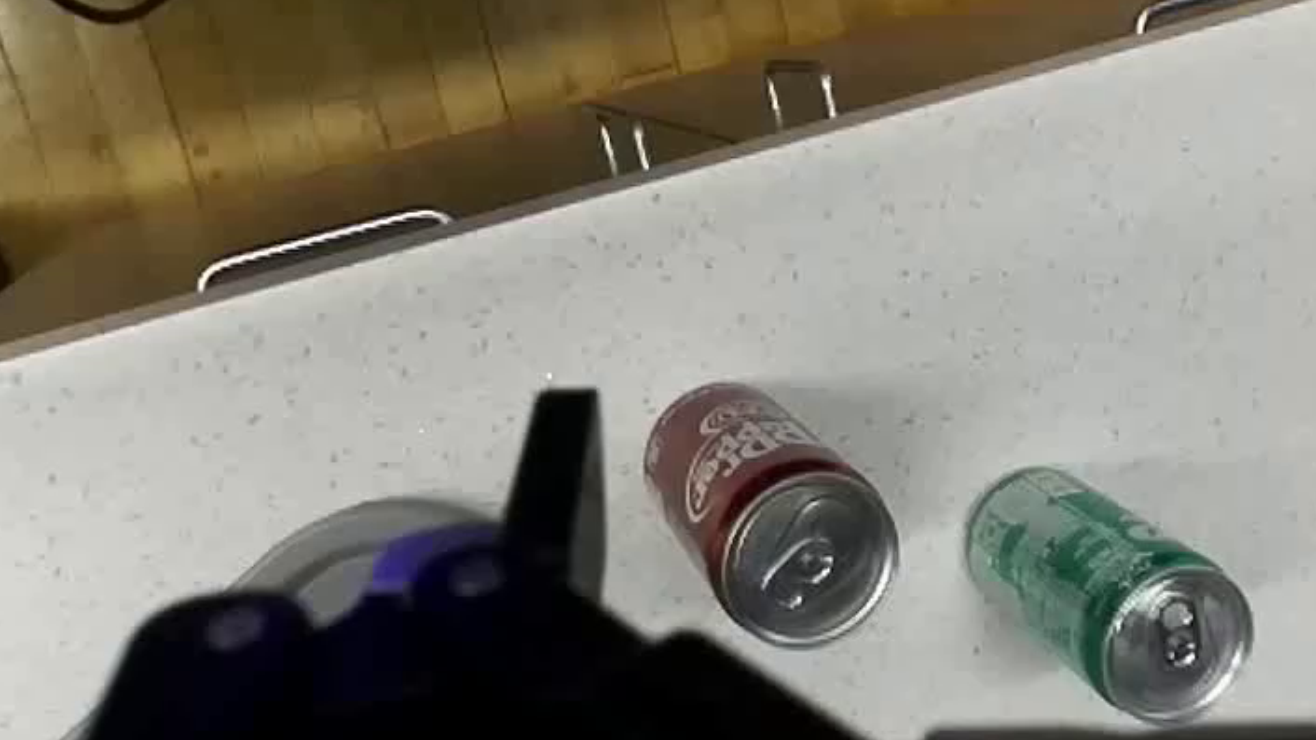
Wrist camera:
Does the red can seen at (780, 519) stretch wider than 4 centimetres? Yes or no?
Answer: yes
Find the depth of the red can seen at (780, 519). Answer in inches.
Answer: 15.4 inches
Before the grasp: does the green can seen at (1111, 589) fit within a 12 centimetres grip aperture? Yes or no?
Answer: yes
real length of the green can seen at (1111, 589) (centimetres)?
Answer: 10.7 centimetres
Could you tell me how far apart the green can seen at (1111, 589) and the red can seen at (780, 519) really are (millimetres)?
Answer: 119 millimetres
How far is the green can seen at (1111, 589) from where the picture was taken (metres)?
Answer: 0.432 metres
